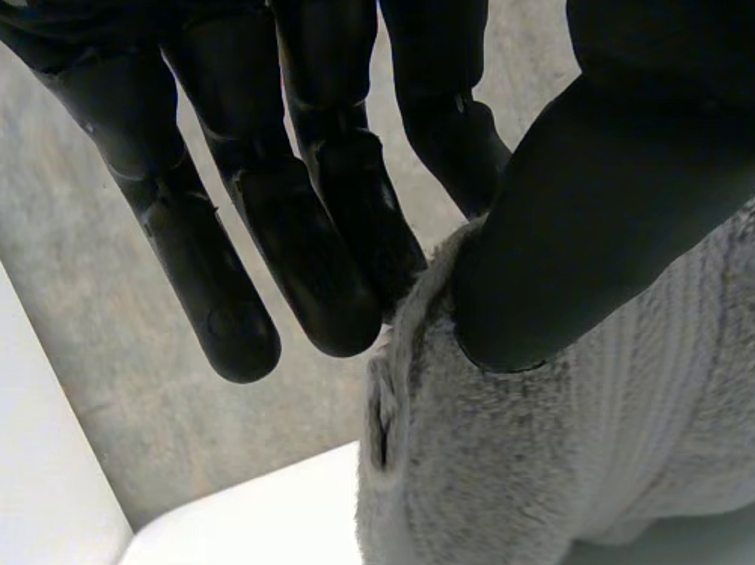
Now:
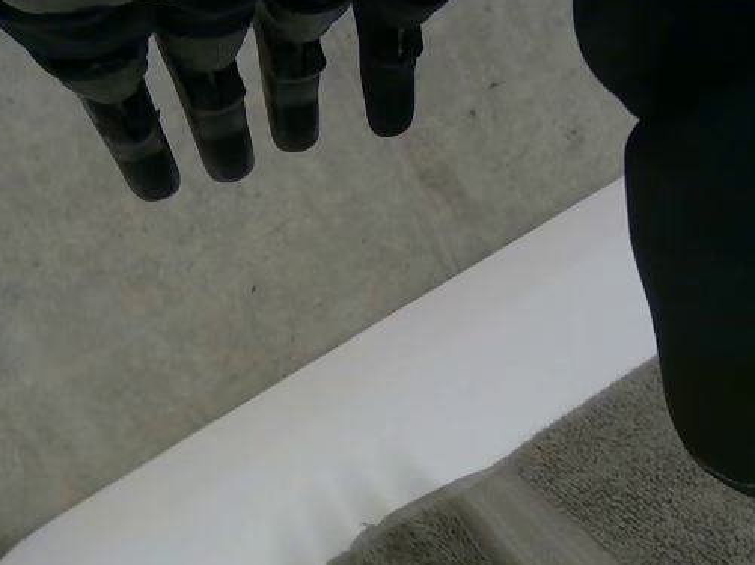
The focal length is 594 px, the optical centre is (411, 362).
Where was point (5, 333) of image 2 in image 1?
[188, 334]
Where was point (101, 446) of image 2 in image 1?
[241, 448]
